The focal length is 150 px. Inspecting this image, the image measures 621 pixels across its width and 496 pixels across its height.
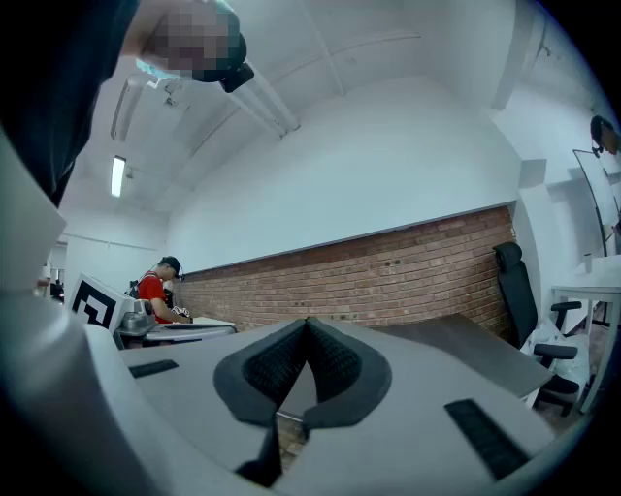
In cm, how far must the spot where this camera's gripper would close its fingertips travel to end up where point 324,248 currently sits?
112.4

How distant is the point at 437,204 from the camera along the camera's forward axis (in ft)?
2.501

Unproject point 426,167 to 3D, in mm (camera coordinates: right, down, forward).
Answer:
(850, -560, 810)

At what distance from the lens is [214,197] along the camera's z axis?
1.973 meters

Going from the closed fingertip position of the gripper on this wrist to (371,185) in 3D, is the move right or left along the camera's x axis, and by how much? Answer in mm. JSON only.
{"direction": "right", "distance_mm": 469}

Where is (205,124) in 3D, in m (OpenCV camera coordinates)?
(-1.437, -1.679, 1.431)

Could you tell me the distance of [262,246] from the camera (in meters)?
1.355

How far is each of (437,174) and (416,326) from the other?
1046 millimetres

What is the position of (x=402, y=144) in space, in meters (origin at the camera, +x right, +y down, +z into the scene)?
(0.740, -0.790, 0.904)

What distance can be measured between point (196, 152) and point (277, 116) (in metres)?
1.560

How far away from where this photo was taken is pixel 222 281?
1781 mm

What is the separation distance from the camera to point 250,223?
1.479 m

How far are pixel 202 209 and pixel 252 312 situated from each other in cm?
190.0

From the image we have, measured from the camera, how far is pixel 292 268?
132.9 centimetres

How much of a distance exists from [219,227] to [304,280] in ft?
4.440

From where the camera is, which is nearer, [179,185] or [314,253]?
[314,253]

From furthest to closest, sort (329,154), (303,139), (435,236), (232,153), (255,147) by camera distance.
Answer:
(232,153) > (255,147) > (303,139) > (329,154) > (435,236)

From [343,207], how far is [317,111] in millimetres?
1316

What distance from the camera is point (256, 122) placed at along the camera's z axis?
157.1 centimetres

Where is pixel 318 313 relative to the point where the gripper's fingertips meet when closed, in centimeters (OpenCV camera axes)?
(9.3, 52.3, 104.4)

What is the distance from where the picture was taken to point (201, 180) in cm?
238.6

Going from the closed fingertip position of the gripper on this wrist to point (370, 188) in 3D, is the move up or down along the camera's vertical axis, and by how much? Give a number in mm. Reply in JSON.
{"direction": "up", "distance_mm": 467}

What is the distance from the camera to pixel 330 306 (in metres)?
1.118

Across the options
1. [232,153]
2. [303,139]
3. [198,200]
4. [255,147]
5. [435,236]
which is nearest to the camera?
[435,236]

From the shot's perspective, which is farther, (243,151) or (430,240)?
(243,151)

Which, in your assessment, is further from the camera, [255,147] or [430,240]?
[255,147]

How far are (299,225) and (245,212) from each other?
738 mm
